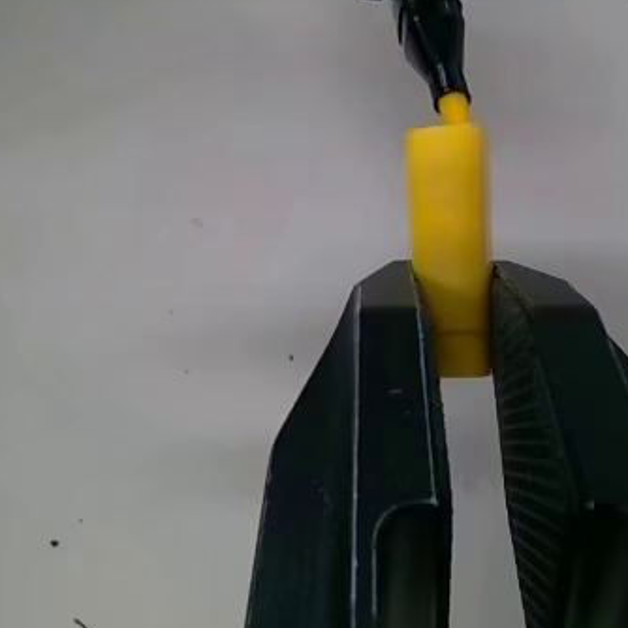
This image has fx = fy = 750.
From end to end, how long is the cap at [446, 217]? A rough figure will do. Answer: 4cm
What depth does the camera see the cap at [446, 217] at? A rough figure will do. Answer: 9cm
